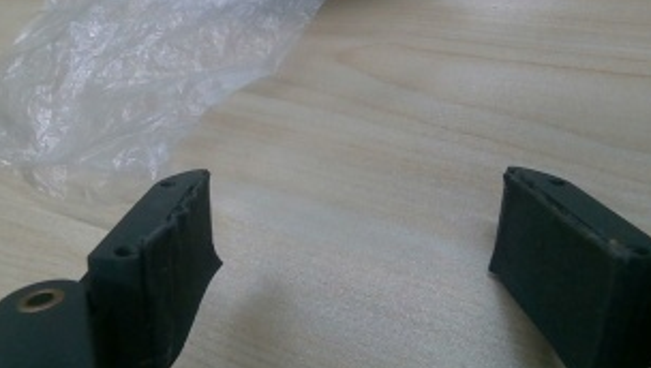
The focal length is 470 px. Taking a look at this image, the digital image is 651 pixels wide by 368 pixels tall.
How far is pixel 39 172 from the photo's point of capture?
152mm

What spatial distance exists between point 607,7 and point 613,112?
4.2 cm

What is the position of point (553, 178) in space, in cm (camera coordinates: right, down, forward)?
(4.1, -0.1, 8.5)

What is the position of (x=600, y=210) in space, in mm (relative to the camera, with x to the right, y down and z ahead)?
(42, 4, 73)

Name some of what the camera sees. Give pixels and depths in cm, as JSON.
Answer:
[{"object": "bag", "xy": [148, 46], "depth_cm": 17.6}]

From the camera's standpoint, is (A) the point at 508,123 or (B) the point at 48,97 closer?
(A) the point at 508,123

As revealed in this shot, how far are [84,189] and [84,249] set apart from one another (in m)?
0.021

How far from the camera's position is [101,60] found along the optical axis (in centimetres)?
17.6

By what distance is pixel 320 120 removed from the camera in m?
0.142

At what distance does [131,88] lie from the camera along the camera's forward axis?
0.165m

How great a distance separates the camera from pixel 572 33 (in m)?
0.142

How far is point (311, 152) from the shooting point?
13.7 centimetres

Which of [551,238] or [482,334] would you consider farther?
[482,334]

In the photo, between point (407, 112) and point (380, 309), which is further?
point (407, 112)

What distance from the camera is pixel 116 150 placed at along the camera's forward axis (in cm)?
15.0

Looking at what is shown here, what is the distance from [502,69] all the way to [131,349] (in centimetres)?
12.4

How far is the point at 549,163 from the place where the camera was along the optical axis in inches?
4.80

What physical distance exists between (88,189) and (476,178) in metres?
0.116
